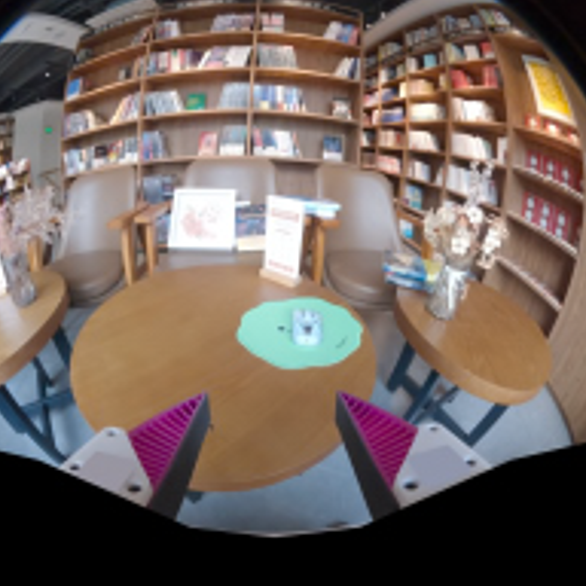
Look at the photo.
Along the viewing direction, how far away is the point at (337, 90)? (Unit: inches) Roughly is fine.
74 inches

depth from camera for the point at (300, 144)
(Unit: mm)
2098 millimeters

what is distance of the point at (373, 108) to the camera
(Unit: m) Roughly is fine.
3.37 meters

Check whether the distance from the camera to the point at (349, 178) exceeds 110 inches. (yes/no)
no

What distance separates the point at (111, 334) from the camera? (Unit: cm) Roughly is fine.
44 centimeters

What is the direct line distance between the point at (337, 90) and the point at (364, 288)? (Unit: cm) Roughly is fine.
204 centimeters

